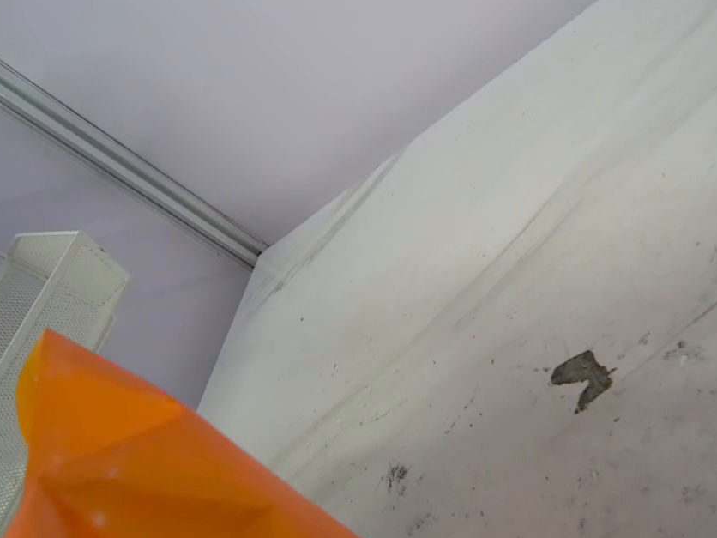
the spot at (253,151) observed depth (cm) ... 67.6
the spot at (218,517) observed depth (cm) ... 10.7
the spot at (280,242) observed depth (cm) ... 73.8
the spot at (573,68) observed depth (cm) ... 38.0
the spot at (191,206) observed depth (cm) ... 77.4
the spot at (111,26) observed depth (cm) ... 60.6
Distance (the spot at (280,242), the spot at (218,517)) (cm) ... 63.8
